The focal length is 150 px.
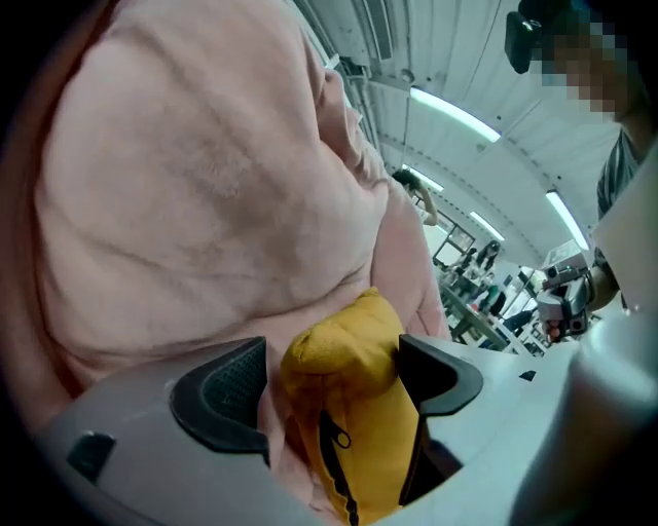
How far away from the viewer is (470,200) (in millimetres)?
3097

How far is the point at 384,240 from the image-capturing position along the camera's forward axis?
0.326m

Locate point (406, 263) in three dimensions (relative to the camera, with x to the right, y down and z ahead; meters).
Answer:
(0.170, 0.004, 0.335)

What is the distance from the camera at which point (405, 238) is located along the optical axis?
0.340 metres

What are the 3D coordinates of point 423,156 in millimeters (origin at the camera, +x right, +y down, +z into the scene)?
(2221, -2570, 3060)

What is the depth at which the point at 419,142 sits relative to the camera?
8.777 feet

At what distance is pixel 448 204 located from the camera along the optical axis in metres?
4.502

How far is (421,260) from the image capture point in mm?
345

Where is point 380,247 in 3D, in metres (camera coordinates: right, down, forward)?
(0.105, -0.032, 0.324)

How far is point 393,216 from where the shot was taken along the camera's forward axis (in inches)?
13.16

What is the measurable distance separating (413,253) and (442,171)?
13.808 feet

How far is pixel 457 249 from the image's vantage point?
4.742 metres

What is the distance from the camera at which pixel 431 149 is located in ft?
8.666
